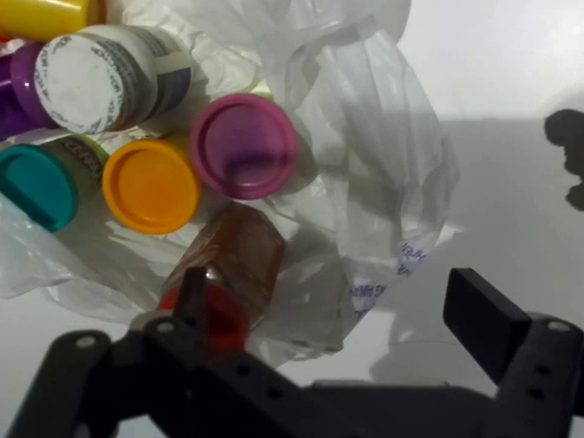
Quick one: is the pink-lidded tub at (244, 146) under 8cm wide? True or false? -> True
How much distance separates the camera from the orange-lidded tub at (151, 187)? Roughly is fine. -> 23cm
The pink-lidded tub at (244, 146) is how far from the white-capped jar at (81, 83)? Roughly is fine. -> 8cm
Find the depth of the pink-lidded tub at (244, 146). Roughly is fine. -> 21cm
